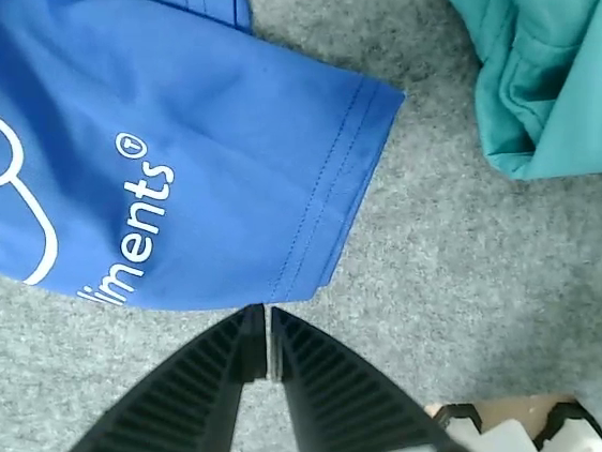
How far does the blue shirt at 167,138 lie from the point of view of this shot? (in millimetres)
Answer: 196 mm
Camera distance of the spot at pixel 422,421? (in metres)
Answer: 0.086 m
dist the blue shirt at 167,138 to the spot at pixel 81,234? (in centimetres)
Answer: 5.1 cm
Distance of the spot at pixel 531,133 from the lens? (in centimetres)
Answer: 18.0 cm
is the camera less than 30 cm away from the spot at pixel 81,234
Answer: Yes
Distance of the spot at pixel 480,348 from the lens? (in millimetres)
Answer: 228 mm
